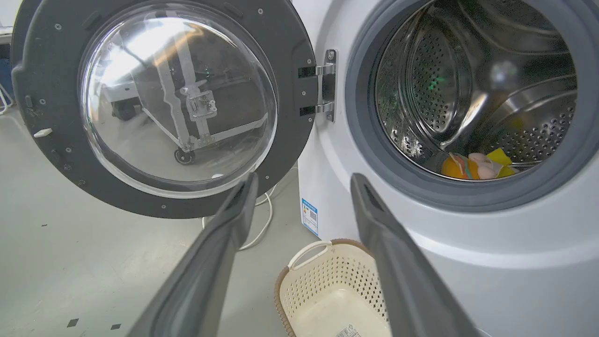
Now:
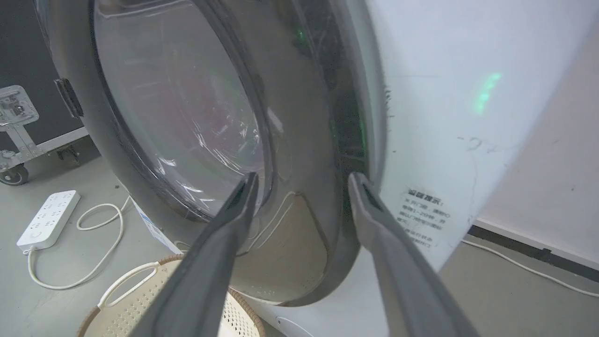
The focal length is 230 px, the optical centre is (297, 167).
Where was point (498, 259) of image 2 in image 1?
out of view
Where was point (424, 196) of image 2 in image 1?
out of view
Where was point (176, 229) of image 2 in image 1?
hidden
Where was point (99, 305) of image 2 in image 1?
[289, 266]
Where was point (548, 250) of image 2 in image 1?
out of view
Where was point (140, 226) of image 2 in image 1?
[286, 211]
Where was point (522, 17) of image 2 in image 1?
out of view
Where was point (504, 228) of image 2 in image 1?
out of view
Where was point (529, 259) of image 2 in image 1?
out of view
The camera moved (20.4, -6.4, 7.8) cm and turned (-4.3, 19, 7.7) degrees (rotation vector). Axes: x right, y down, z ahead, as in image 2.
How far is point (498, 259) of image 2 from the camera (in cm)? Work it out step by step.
In image 1: out of view, so can't triangulate
Estimated depth ≈ 65.0 cm
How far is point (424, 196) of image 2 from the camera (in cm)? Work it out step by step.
In image 1: out of view, so can't triangulate
Estimated depth ≈ 15.2 cm
